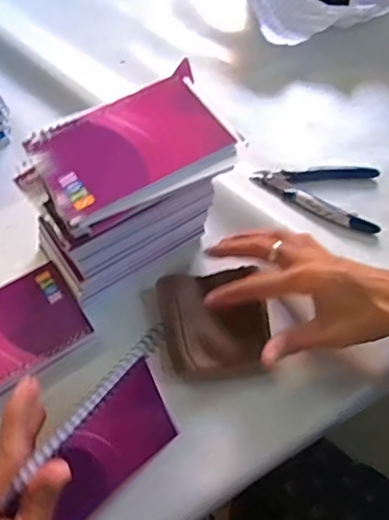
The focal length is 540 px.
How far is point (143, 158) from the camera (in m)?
0.370
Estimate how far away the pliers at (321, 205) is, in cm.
51.2
